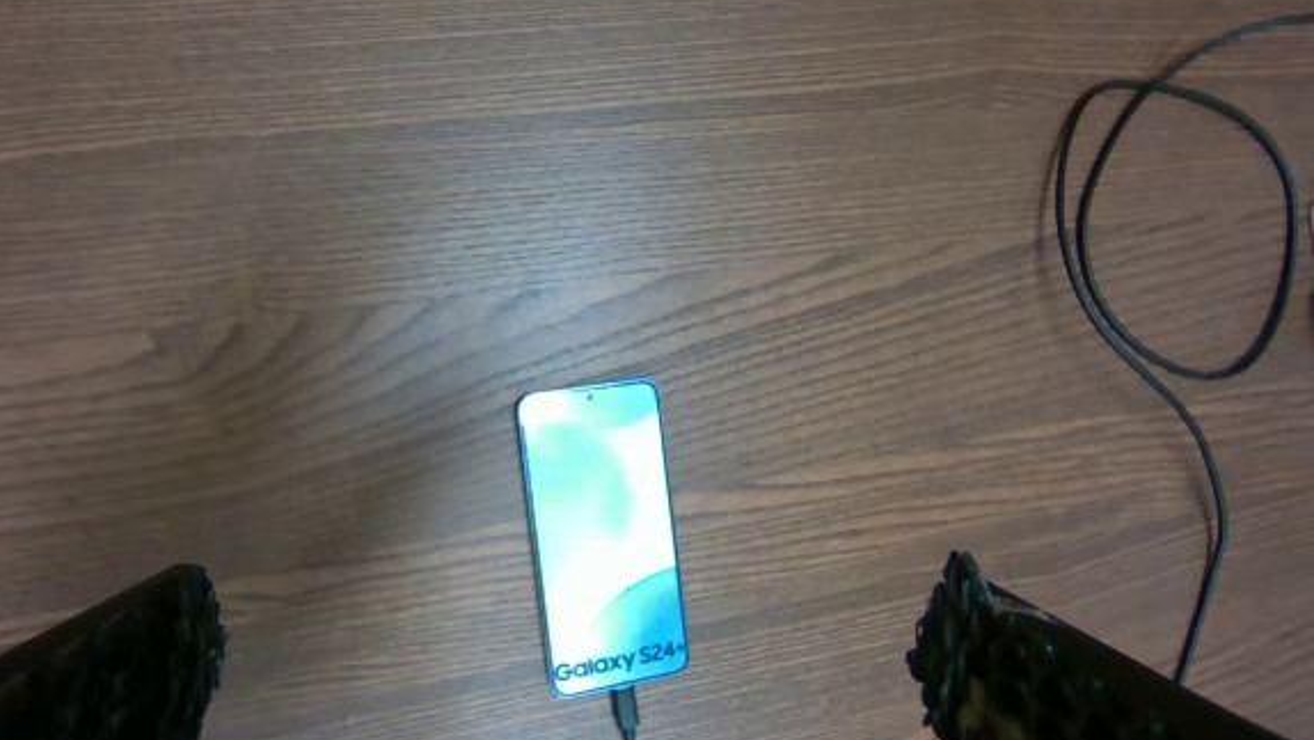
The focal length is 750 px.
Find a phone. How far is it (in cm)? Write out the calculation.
Position in the image: (605, 546)
Edge pixels: (586, 387), (622, 685)
Size in pixels = √((622 - 586)² + (685 - 387)²) = 300 px
Real size ≈ 15.7 cm
Distance = focal length · real size / size in pixels = 750 · 15.7 / 300 = 39.2 cm
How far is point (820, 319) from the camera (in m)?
0.427
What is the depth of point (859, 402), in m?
0.432
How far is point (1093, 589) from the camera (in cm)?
46.5
